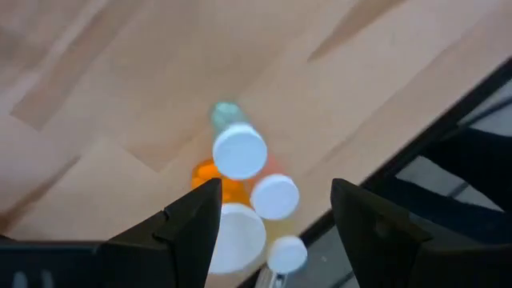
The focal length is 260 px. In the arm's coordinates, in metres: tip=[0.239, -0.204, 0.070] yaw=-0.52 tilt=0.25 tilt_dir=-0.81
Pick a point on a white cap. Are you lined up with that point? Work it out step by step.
White cap: pixel (238, 144)
Going straight down, the gripper lands at: (261, 156)
Gap right in the image ≈ -0.012 m
Gap up in the image ≈ 0.008 m
Image right, in the arm's axes = (cos(yaw), sin(yaw)) = (cos(-0.52), sin(-0.52)) = (0.868, -0.497)
Image up, in the arm's axes = (-sin(yaw), cos(yaw)) = (0.497, 0.868)
Move = gap right × image right + gap up × image up = -0.012 × (0.868, -0.497) + 0.008 × (0.497, 0.868) = (-0.006, 0.013) m
Target = tip + move = (0.239, -0.204) + (-0.006, 0.013) = (0.233, -0.191) m
Length of the move = √((-0.006)² + 0.013²) = 0.014 m
Lined up (within 0.02 m)? 0.014 < 0.02, so yes
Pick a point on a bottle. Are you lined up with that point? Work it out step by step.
Bottle: pixel (238, 249)
Going straight down, the gripper lands at: (261, 156)
Gap right in the image ≈ -0.015 m
Gap up in the image ≈ -0.060 m
Image right, in the arm's axes = (cos(yaw), sin(yaw)) = (cos(-0.52), sin(-0.52)) = (0.868, -0.497)
Image up, in the arm's axes = (-sin(yaw), cos(yaw)) = (0.497, 0.868)
Move = gap right × image right + gap up × image up = -0.015 × (0.868, -0.497) + (-0.060) × (0.497, 0.868) = (-0.043, -0.045) m
Target = tip + move = (0.239, -0.204) + (-0.043, -0.045) = (0.196, -0.249) m
Length of the move = √((-0.043)² + (-0.045)²) = 0.062 m
Lined up (within 0.02 m)? 0.062 ≥ 0.02, so no
